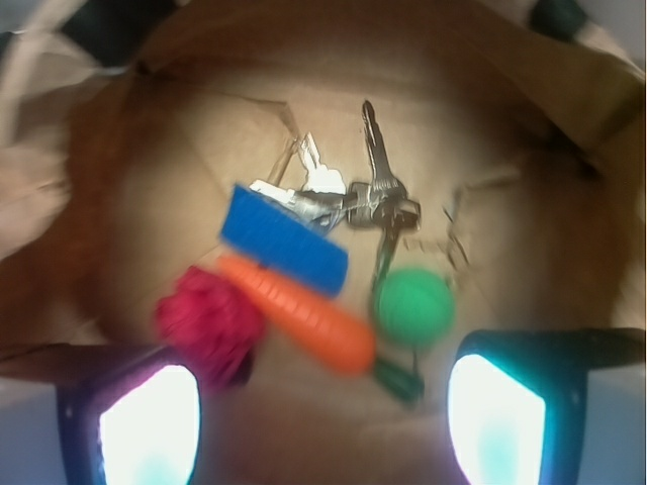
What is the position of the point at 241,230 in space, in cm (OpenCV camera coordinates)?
(-3.3, -0.8, 16.4)

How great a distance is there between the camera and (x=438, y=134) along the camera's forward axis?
7.33 inches

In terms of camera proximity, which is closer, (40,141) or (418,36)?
(40,141)

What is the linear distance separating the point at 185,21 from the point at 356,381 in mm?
203

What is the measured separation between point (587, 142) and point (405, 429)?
0.169 m

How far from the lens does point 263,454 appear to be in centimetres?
19.1

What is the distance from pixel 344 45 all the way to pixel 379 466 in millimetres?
238

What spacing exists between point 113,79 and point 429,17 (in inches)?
5.67

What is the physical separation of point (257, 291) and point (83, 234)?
0.106 metres

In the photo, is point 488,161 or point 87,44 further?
point 488,161

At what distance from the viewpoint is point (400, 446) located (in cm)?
18.6

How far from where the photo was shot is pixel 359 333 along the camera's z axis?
17.1 cm

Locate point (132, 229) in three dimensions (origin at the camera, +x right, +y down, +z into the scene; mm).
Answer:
(-103, -10, 193)

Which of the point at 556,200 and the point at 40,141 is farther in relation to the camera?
the point at 556,200

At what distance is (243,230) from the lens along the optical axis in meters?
0.164

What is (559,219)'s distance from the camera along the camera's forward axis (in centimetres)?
17.5

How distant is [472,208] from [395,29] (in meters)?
0.104

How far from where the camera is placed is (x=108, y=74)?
4.24 inches

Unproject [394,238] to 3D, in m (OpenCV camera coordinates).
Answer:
(0.050, -0.005, 0.189)

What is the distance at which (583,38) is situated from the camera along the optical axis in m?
0.084

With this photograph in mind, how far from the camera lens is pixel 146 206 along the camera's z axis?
193mm
